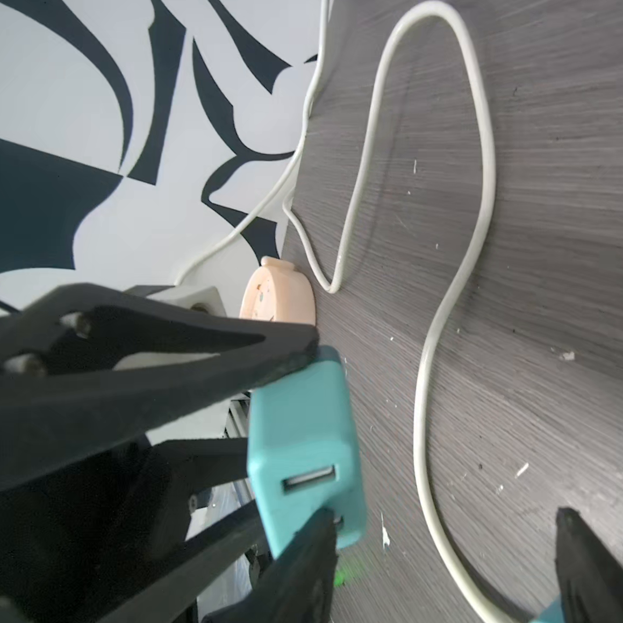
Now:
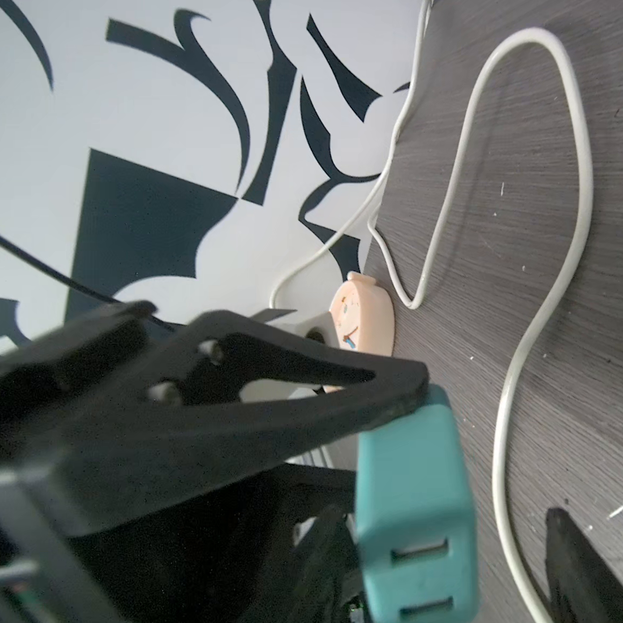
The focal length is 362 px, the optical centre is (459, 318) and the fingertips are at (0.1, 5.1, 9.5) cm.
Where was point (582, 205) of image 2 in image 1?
[486, 181]
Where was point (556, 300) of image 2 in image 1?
[466, 275]
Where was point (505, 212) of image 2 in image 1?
[418, 190]
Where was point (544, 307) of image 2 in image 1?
[455, 282]
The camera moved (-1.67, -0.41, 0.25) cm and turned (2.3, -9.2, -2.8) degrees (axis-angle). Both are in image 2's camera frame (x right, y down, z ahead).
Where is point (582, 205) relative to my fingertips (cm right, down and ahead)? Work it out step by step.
Same point in image 1: (486, 181)
Lens distortion: small
With the camera's turn undone = (486, 181) rotated by (-2.3, 9.2, 2.8) degrees = (551, 197)
Shift in x = 551 - 582 = -31 px
Pixels from centre = 551 - 459 = 92 px
Depth = (focal length × move right - pixels from centre × move ahead) / shift = (362 × (-1.67) - 92 × 0.25) / (-31) = (-604.54 - 23) / (-31) = -627.54 / (-31) = 20.2 cm
Right of the camera ≈ 6.9 cm
Down from the camera ≈ -5.9 cm
Offset = (right, down, depth) - fingertips = (6.9, -5.9, 20.2) - (0.1, 5.1, 9.5) = (6.8, -11.0, 10.7) cm
Is that point where the fingertips would close? no
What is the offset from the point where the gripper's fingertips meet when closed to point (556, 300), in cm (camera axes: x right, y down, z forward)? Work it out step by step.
Same point in image 1: (466, 275)
Lens distortion: small
With the camera's turn undone = (466, 275) rotated by (-2.3, 9.2, 2.8) degrees = (526, 291)
Shift in x = 526 - 556 = -30 px
Pixels from centre = 526 - 459 = 67 px
Depth = (focal length × move right - pixels from centre × move ahead) / shift = (362 × (-1.67) - 67 × 0.25) / (-30) = (-604.54 - 16.75) / (-30) = -621.29 / (-30) = 20.7 cm
Right of the camera = (x - centre x) × depth / focal length = (556 - 459) × 20.7 / 362 = 5.5 cm
Down from the camera = (y - centre y) × depth / focal length = (300 - 318) × 20.7 / 362 = -1.0 cm
Offset = (right, down, depth) - fingertips = (5.5, -1.0, 20.7) - (0.1, 5.1, 9.5) = (5.4, -6.1, 11.2) cm
Is that point where the fingertips would close? no
